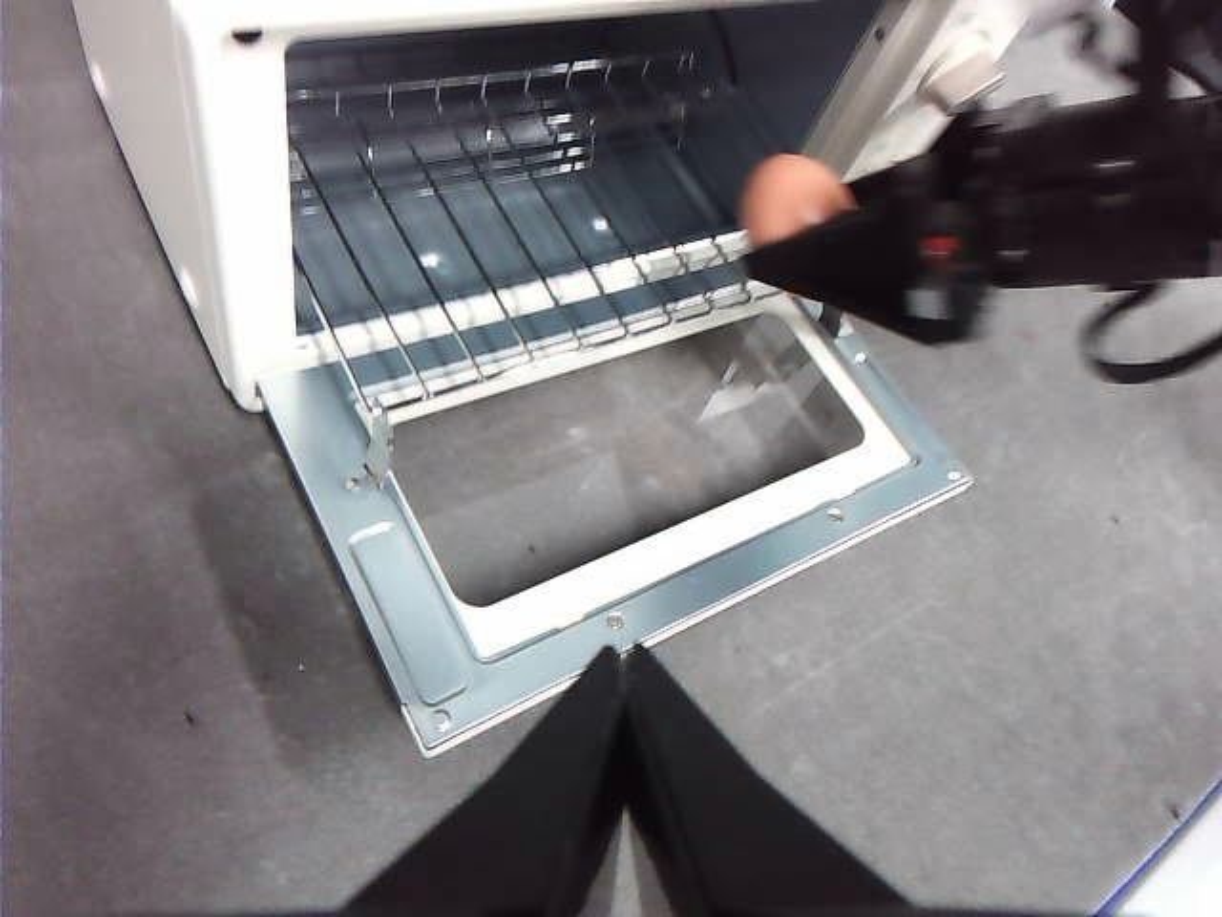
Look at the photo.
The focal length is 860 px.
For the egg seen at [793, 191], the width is 0.039 meters.
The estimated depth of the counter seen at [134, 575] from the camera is 0.335 meters.
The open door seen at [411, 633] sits 0.320 meters from the camera.
